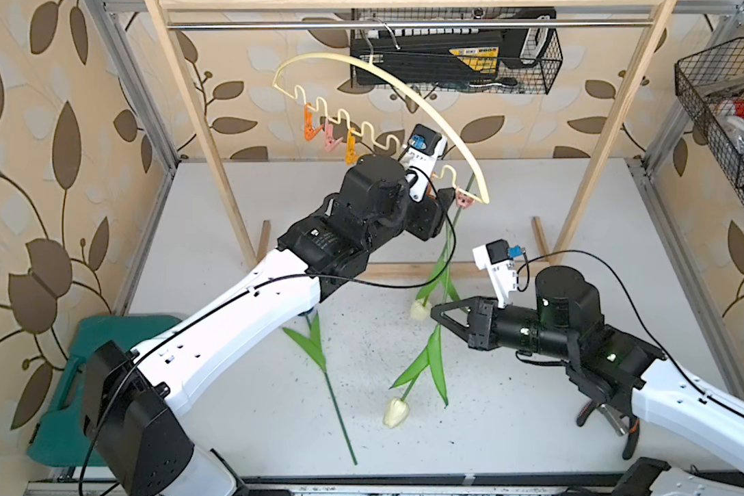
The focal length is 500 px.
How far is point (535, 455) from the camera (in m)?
0.821
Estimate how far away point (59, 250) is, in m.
0.868
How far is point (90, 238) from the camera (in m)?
0.956
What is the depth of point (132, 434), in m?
0.409
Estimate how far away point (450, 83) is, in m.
0.891
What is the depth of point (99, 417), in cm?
44.2
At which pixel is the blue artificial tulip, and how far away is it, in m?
(312, 341), 0.925 m
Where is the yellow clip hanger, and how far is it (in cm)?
(314, 111), 79.6 cm
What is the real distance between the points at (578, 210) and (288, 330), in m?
0.561
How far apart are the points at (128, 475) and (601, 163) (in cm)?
71.2
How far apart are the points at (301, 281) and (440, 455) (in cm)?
48.2
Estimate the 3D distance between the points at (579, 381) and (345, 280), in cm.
29.6
